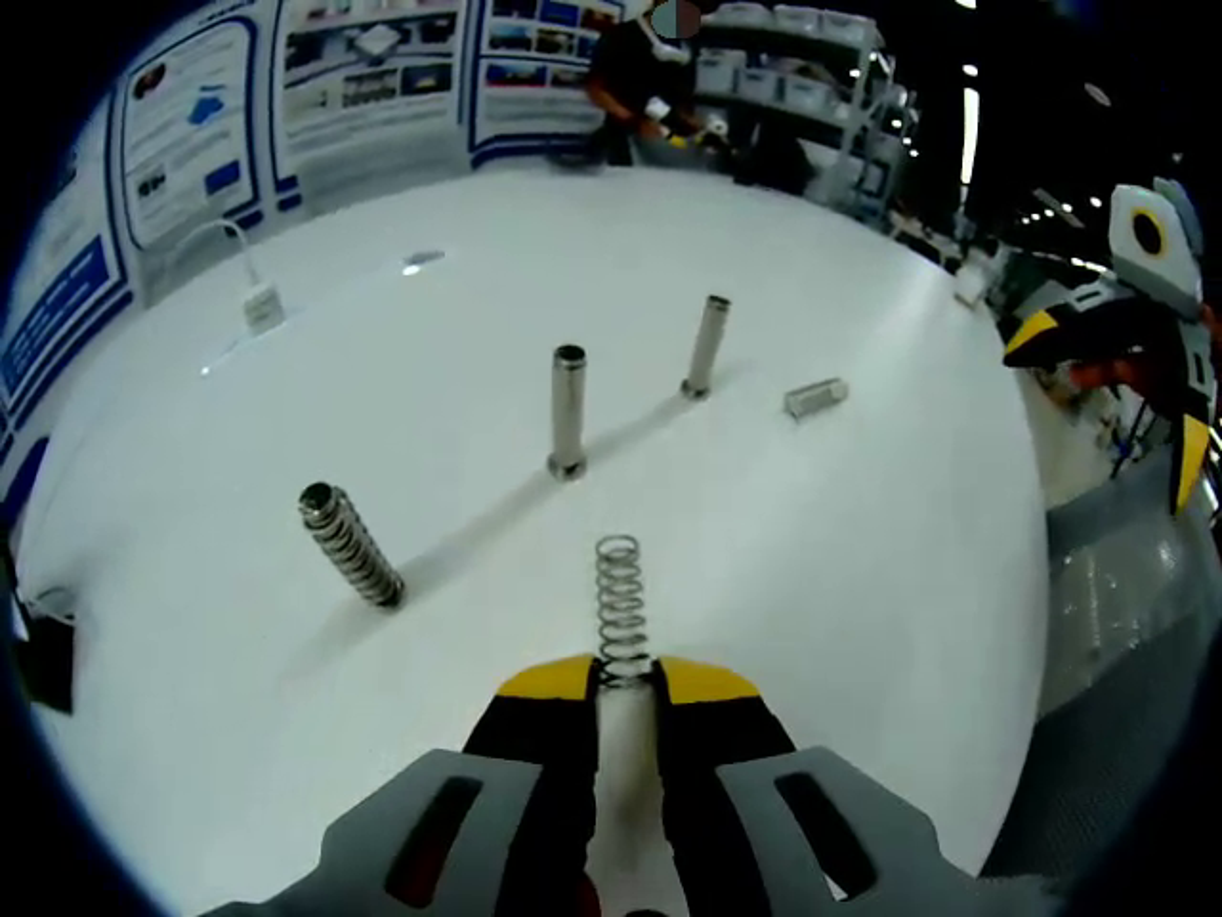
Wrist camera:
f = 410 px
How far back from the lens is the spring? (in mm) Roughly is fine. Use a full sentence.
Measured from the camera, the spring is 137 millimeters away.
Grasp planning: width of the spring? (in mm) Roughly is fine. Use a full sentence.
The width across the spring works out to 16 millimeters.
